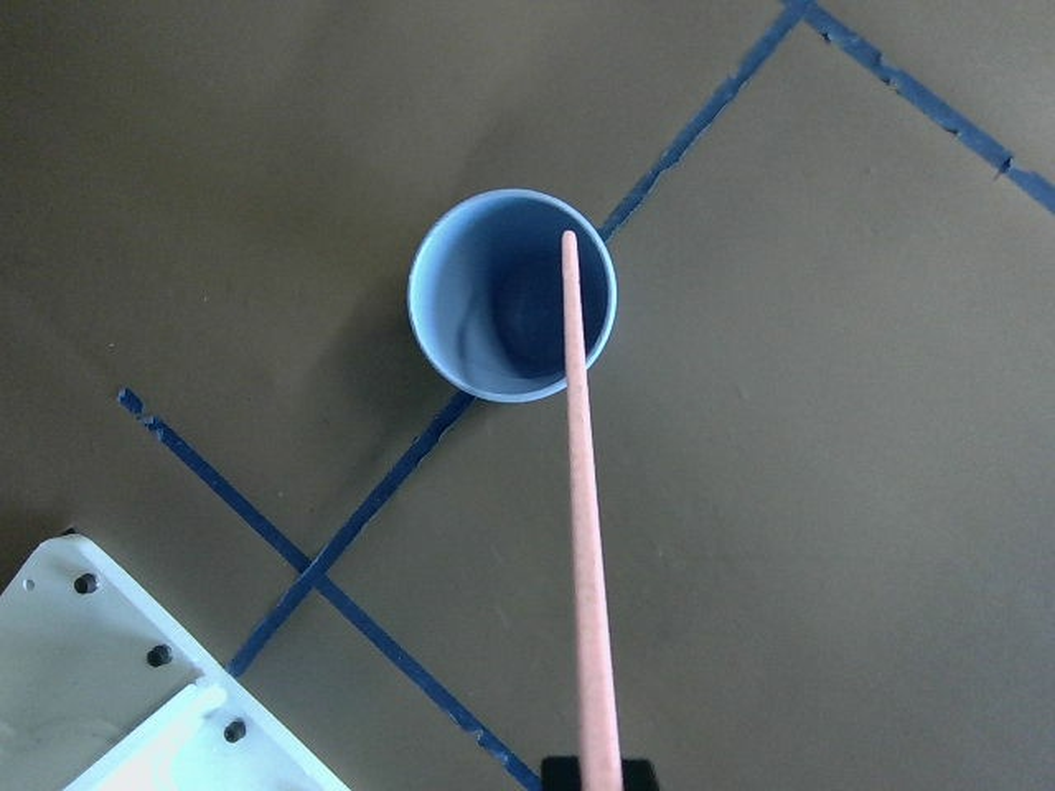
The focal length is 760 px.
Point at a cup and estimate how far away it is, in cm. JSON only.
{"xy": [485, 304], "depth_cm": 38.6}
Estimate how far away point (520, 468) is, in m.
0.411
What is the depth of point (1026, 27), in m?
0.362
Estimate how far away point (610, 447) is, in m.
0.402
